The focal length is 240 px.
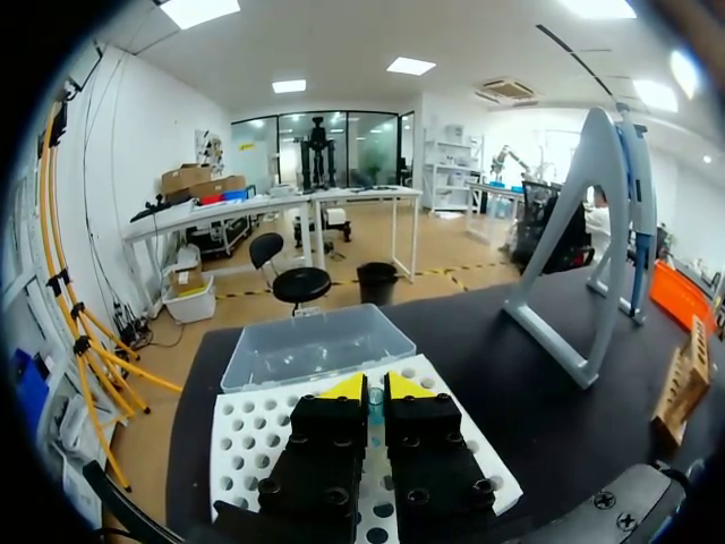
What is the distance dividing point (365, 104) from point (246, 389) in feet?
19.961

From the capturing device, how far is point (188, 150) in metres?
2.268

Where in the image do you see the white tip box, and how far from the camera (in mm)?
(271,436), 89 mm

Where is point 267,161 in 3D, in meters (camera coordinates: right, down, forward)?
(-2.431, -2.795, 4.604)

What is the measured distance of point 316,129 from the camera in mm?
2365

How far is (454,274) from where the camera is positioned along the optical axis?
2.130m

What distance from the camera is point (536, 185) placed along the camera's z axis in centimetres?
108.5

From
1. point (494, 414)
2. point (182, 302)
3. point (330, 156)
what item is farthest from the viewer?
point (330, 156)

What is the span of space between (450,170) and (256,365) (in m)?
4.867

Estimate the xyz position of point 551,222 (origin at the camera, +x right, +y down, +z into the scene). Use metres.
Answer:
(0.191, -0.066, 0.203)

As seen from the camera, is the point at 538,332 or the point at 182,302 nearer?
the point at 538,332

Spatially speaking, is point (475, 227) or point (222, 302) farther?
point (475, 227)

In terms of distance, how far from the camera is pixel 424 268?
2.242 metres

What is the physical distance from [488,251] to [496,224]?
1.500 meters

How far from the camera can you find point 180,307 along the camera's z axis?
4.214 feet

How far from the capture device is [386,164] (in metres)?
5.379

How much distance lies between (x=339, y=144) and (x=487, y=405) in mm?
5821

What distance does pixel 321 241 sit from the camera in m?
1.638
